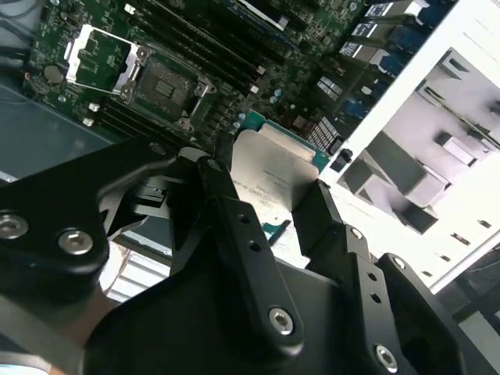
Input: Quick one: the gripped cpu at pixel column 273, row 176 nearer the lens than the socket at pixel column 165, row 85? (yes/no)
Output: Yes
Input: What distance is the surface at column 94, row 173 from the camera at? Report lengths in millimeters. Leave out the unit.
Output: 81
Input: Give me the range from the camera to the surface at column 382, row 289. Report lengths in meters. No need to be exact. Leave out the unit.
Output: 0.09
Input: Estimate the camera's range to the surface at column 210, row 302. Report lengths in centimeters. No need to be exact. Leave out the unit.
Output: 7
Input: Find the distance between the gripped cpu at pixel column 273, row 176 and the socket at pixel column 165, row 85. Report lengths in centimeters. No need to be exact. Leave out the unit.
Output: 26
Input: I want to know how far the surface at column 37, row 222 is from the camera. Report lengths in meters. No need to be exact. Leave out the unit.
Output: 0.06
